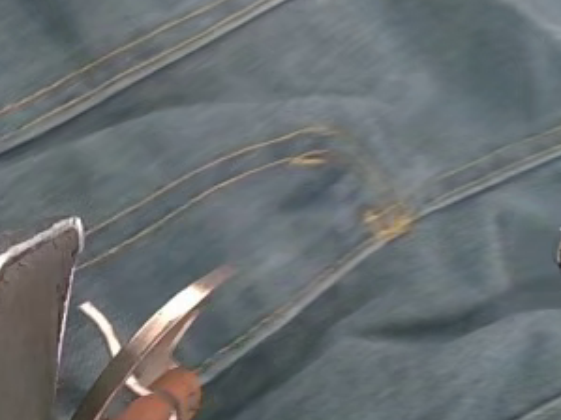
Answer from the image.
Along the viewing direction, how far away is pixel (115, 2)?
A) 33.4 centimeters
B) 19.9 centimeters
B)

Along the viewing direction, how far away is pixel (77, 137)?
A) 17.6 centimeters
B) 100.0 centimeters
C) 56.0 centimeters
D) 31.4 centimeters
A)

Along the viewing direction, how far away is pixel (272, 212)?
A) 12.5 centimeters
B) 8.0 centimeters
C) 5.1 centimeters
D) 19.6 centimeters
D)

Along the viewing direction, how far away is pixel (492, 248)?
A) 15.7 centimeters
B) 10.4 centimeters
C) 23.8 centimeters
C)

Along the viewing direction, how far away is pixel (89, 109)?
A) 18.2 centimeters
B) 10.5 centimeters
A)

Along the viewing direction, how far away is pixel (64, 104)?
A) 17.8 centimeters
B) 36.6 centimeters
A)

